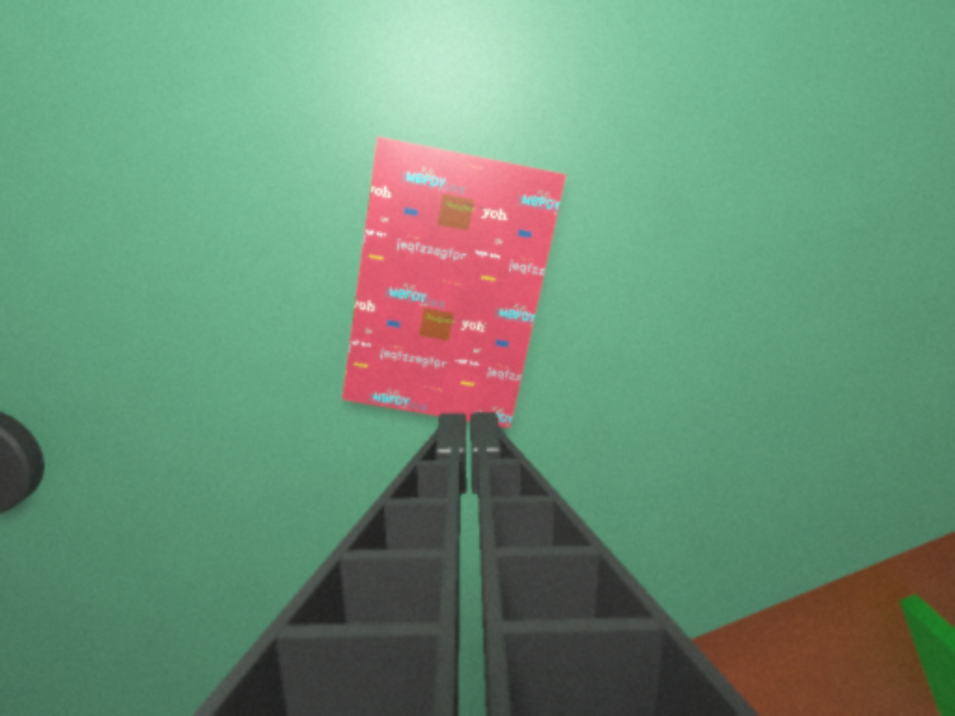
- how much left or right till im lined up with the book
Tell me briefly.
- From here, 1.3cm left.
- how much left or right till im lined up with pixel (187, 55)
Tell me briefly.
- From here, 19.3cm left.
- how much left or right till im lined up with pixel (418, 288)
Tell me briefly.
- From here, 3.6cm left.
- how much left or right till im lined up with pixel (769, 10)
Tell me briefly.
- From here, 21.2cm right.
- What distance along the pointing axis separates the jaws from the book? Tell me briefly.
- It's 29.8cm.
- How far should the end effector advance along its axis to be level with pixel (769, 10)? Tell me briefly.
- It's 32.4cm.
